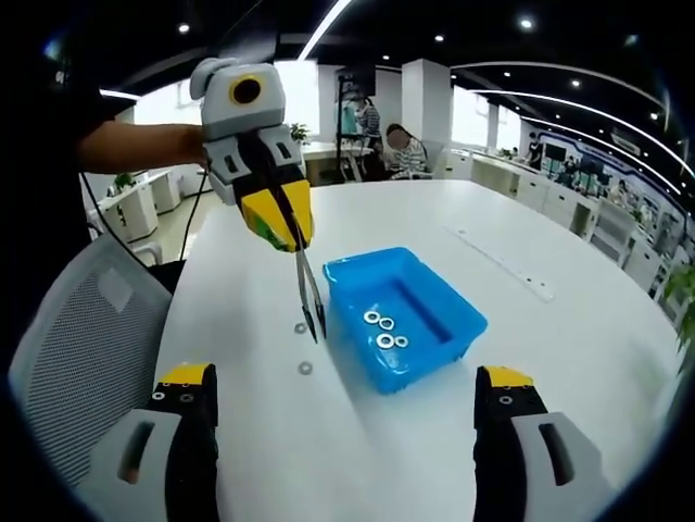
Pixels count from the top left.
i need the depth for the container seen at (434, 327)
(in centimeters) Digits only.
25.4
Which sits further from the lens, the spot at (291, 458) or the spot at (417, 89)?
spot at (417, 89)
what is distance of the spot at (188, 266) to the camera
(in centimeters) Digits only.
36.6
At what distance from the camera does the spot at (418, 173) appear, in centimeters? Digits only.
203.5
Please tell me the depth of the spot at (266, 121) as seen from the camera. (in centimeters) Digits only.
16.8
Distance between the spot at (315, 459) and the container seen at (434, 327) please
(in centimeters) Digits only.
19.4
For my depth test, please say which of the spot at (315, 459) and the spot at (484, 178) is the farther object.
spot at (484, 178)
